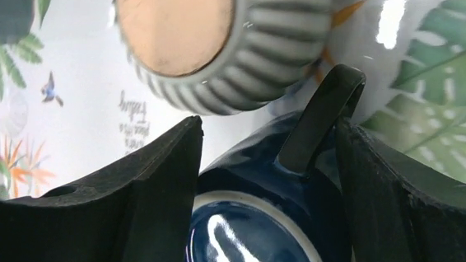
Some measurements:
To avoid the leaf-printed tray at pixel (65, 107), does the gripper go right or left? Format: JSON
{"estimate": "right"}
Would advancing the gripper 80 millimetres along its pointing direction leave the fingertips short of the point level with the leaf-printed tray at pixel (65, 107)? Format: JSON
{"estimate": true}
